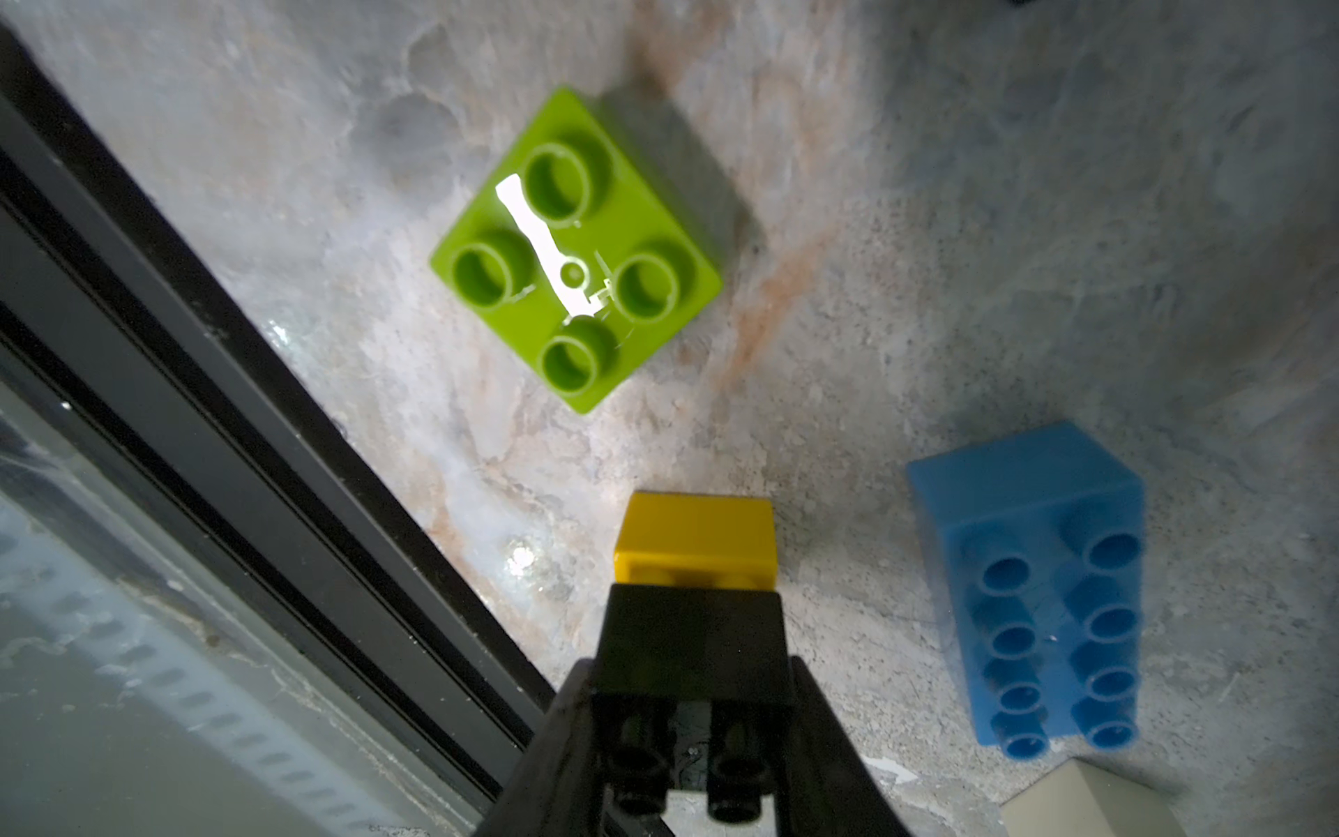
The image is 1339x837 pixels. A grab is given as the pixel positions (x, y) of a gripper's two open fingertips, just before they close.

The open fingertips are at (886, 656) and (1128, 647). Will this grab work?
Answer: Yes

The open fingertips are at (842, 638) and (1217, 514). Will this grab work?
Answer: Yes

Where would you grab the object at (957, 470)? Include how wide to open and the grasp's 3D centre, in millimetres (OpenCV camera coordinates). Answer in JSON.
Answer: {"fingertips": [[878, 604], [1148, 546]], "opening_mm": 54, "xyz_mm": [70, 33, 102]}

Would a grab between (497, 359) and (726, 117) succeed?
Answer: Yes

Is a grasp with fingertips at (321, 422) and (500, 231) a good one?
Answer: No

